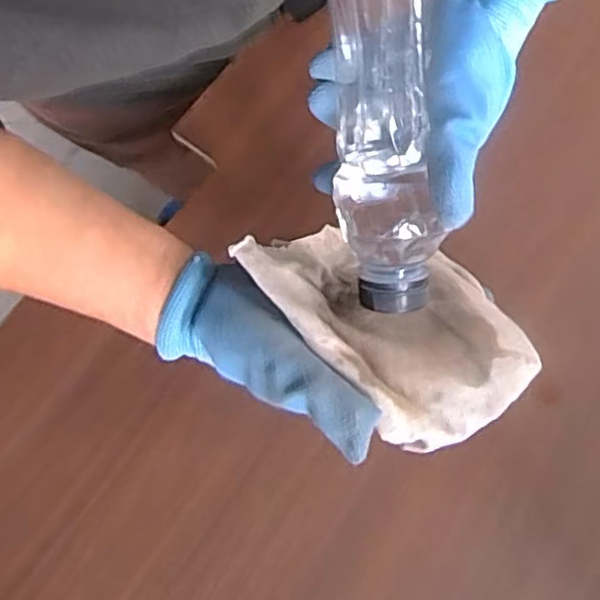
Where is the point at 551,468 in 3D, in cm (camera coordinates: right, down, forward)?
(16.5, 10.8, 41.9)

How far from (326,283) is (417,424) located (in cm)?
9.9

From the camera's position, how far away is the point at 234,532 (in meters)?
0.451

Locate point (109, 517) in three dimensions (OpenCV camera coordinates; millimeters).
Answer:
(-119, 136, 469)

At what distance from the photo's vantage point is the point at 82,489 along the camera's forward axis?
47.8 centimetres

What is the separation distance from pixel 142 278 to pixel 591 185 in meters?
0.316

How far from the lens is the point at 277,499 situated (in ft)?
1.470

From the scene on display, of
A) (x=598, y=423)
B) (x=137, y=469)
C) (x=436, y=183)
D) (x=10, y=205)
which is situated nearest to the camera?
(x=436, y=183)

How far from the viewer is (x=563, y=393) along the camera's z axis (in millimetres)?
424

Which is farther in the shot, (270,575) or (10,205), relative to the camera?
(270,575)

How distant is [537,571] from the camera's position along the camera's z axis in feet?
1.359

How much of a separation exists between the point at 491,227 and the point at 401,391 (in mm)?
157

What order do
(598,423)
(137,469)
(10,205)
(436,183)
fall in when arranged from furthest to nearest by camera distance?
(137,469), (598,423), (10,205), (436,183)

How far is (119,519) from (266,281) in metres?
0.211

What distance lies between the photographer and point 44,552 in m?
0.474

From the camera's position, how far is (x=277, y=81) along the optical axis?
0.504 meters

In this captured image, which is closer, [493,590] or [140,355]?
[493,590]

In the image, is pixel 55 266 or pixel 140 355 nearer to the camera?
pixel 55 266

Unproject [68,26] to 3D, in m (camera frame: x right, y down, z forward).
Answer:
(-0.086, -0.104, 0.243)

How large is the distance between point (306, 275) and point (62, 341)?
19.9 cm

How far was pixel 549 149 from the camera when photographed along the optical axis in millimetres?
451

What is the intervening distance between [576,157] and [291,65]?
238 millimetres

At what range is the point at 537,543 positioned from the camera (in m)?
0.416
